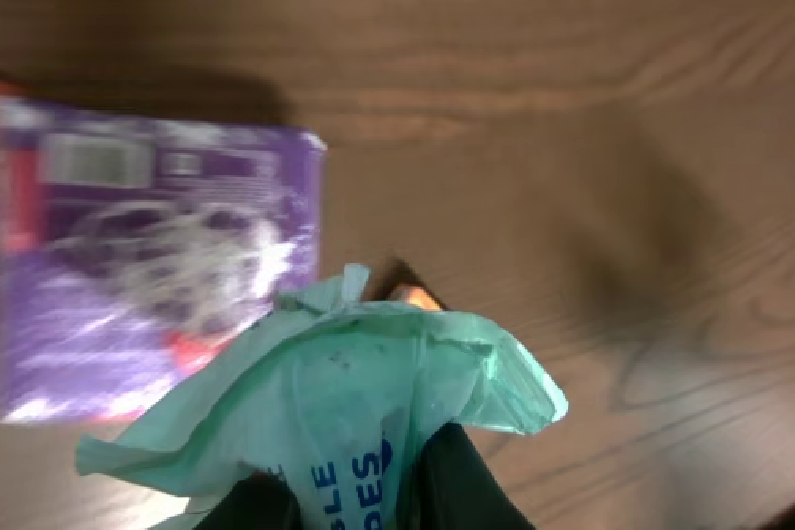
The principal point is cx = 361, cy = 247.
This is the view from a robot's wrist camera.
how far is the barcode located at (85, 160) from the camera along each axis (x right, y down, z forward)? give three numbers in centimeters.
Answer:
[-10.4, -3.3, 19.1]
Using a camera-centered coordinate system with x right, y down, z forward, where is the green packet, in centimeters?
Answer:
[-0.7, 2.4, 7.7]
